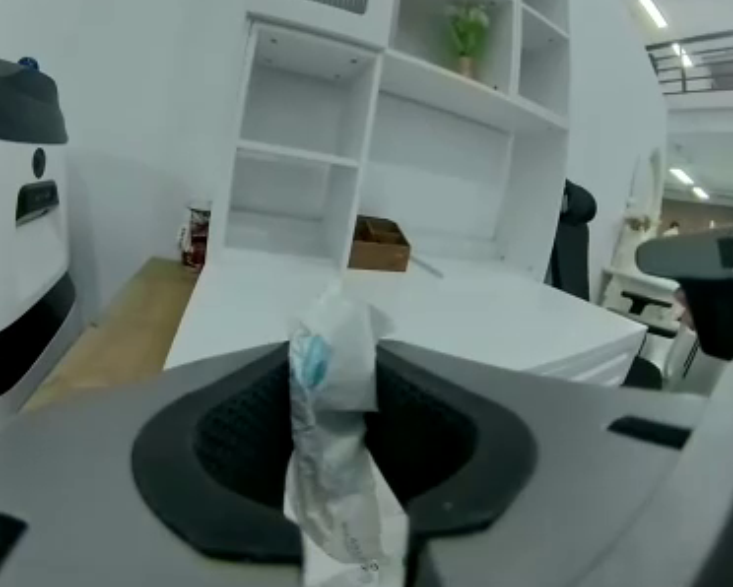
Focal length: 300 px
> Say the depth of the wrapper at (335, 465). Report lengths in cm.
The camera sees the wrapper at (335, 465) at a depth of 10.9 centimetres.
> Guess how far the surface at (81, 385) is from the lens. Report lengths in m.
From where the picture was taken, the surface at (81, 385) is about 0.265 metres away.
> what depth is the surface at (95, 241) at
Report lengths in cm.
Looking through the camera, the surface at (95, 241) is about 60.6 centimetres away.
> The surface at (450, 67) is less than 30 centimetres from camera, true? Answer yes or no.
no
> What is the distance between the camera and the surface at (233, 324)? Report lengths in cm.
The surface at (233, 324) appears at a camera distance of 36.9 centimetres.
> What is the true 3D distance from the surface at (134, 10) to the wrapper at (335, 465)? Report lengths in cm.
The estimated distance from the wrapper at (335, 465) to the surface at (134, 10) is 98.0 centimetres.
